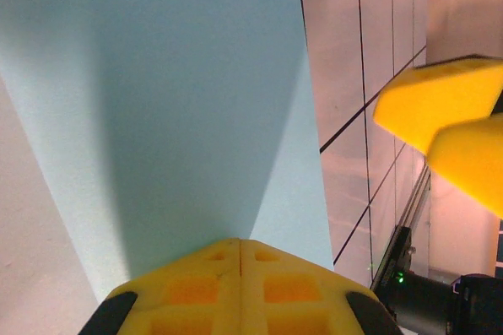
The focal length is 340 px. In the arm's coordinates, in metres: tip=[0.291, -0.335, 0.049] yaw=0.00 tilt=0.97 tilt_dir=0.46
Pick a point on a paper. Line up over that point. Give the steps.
Paper: at (148, 73)
Where the gripper would land: (151, 227)
Error right in the image ~ 0.001 m
Error up in the image ~ 0.052 m
Image right, in the arm's axes = (cos(yaw), sin(yaw)) = (cos(0.00), sin(0.00)) = (1.000, 0.000)
Image up, in the arm's axes = (-sin(yaw), cos(yaw)) = (0.000, 1.000)
Move = error right * image right + error up * image up = 0.001 * (1.000, 0.000) + 0.052 * (0.000, 1.000) = (0.001, 0.052) m
Target = tip + move = (0.291, -0.335) + (0.001, 0.052) = (0.292, -0.283) m
Length of the move = sqrt(0.001**2 + 0.052**2) = 0.052 m
Lined up before moving (within 0.02 m)? 0.052 >= 0.02, so no
